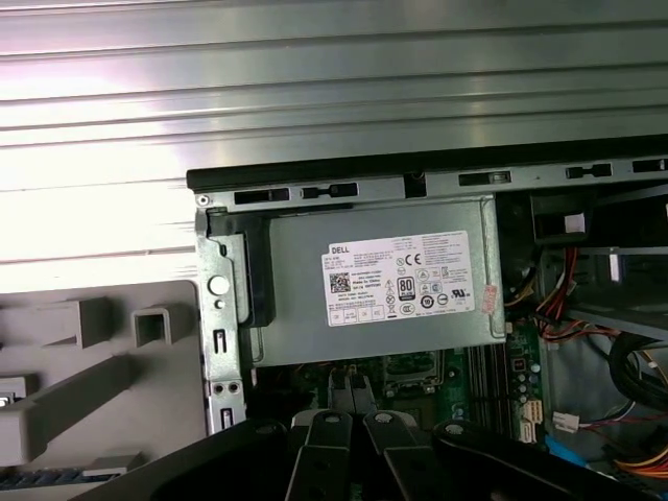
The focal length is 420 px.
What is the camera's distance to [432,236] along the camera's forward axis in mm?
216

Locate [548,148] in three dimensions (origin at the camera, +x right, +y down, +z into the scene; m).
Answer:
(0.109, -0.055, 0.207)

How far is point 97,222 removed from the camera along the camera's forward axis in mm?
366

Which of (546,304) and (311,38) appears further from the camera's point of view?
(311,38)

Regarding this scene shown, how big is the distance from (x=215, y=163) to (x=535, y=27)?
31.5 cm

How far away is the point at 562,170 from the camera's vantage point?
20.9 cm

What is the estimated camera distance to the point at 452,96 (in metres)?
0.371

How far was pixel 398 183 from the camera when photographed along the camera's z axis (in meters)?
0.206

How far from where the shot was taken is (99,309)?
34.8 cm

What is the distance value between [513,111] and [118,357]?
0.411 m

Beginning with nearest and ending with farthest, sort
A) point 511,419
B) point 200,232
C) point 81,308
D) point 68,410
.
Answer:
point 200,232 < point 68,410 < point 81,308 < point 511,419

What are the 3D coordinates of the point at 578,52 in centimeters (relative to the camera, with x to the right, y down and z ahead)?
(22.5, -18.8, 37.3)

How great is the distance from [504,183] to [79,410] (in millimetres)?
306

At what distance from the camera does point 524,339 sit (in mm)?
362

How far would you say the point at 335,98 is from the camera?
0.369 m

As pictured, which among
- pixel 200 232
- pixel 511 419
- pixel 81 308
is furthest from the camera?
pixel 511 419

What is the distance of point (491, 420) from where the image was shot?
14.07 inches

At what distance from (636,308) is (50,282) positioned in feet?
1.614

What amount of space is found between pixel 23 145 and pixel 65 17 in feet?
0.394

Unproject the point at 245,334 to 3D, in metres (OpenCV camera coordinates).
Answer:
(-0.044, 0.039, 0.212)

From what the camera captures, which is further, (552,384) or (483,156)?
(552,384)

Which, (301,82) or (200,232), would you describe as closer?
(200,232)

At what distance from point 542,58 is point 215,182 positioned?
0.335 m
